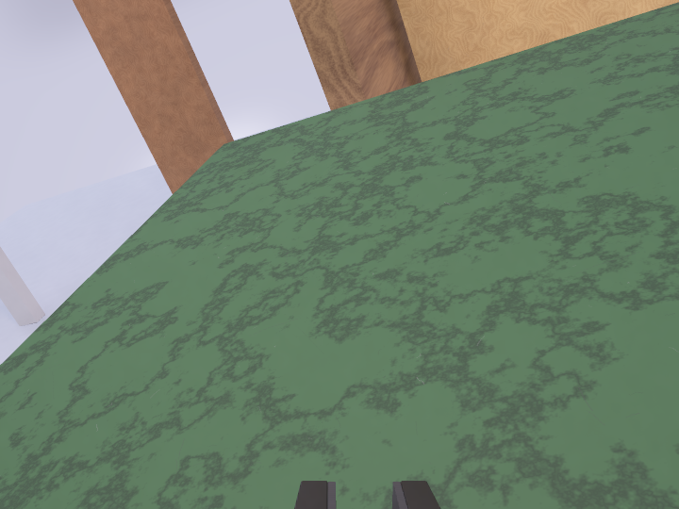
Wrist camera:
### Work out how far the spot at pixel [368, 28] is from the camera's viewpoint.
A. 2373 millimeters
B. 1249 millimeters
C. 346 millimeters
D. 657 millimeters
B

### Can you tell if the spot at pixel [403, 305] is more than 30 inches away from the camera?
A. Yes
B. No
B

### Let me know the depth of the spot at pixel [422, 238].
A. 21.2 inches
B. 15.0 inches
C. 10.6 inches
A

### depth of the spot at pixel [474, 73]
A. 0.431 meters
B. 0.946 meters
B

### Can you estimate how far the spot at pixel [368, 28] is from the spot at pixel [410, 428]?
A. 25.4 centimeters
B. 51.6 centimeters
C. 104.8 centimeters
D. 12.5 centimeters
C

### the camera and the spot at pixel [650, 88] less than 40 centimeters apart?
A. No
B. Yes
A

